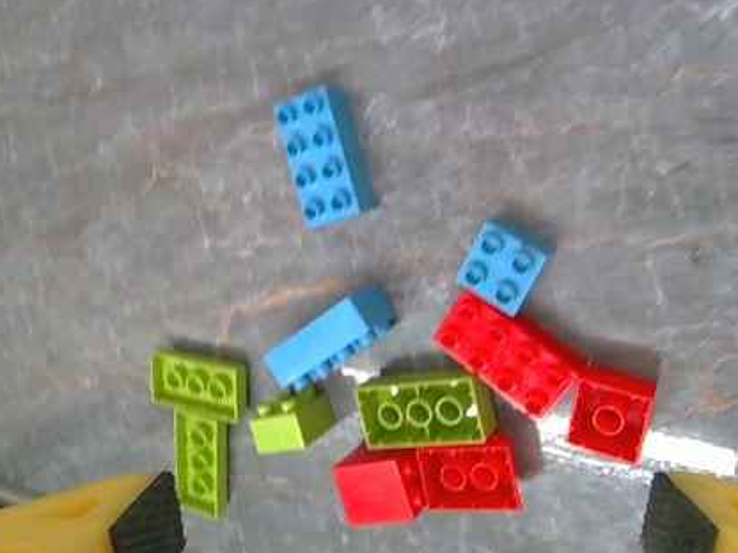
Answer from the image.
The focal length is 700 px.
Consider the red block at <462, 477>. Is the blue brick at <316, 119> to its right or its left in the image?
left
is the green brick at <423, 408> within 40cm of the gripper fingertips, measured straight-line?
yes
Toward the green brick at <423, 408> in the image: is the blue brick at <316, 119> moved up or down?
down
